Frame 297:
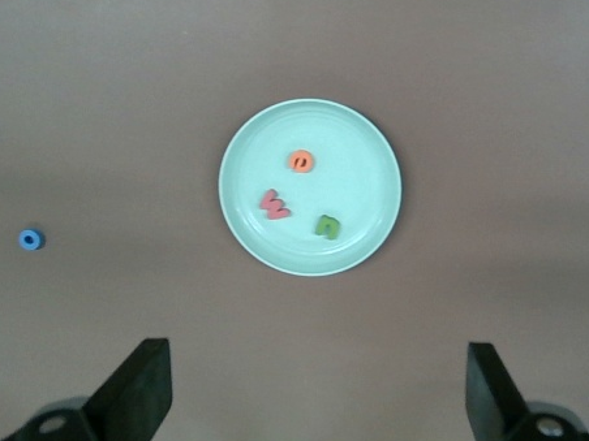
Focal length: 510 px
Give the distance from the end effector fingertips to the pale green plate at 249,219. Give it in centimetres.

42.3

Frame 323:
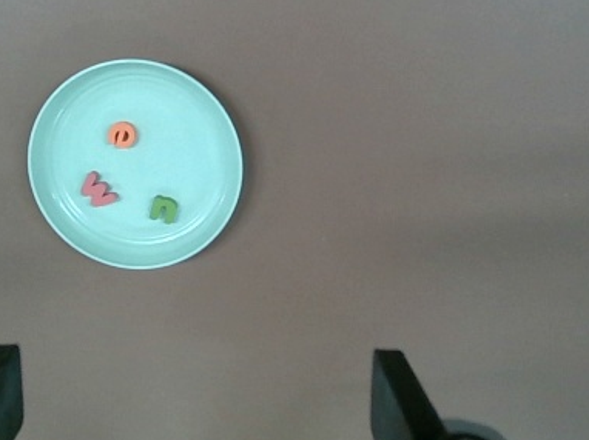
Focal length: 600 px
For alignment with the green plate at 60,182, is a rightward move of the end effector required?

Nope

